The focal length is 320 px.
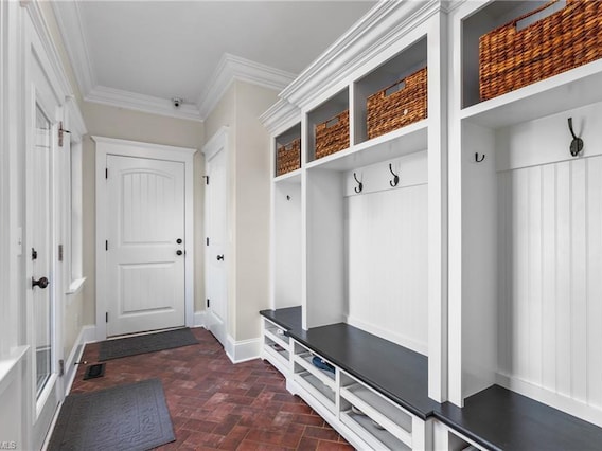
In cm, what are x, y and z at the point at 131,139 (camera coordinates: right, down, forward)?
(-194, -99, 375)

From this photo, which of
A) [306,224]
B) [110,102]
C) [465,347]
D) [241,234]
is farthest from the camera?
[110,102]

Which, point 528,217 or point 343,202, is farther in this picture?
point 343,202

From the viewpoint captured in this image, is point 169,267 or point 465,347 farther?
point 169,267

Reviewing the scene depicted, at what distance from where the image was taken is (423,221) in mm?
1864

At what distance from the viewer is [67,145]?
8.72ft

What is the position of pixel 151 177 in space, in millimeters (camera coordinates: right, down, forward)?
(-1754, -567, 3819)

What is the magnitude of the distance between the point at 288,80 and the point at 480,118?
231cm

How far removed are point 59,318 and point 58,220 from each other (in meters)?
0.69

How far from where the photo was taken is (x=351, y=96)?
1896mm

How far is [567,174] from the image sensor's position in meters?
1.26

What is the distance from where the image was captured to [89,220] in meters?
3.54

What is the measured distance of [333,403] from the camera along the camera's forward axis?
6.36ft

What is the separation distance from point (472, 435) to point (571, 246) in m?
0.84

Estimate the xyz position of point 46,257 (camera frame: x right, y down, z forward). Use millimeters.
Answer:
(-1608, 204, 2077)

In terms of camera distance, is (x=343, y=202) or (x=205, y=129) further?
(x=205, y=129)

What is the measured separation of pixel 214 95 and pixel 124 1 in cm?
127

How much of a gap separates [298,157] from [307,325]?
1341 mm

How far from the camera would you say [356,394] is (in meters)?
1.75

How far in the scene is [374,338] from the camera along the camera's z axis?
2.12 meters

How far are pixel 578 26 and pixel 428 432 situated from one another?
160cm

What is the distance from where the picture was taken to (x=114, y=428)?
6.60ft

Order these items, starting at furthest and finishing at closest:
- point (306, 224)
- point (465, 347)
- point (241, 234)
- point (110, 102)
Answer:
point (110, 102) → point (241, 234) → point (306, 224) → point (465, 347)
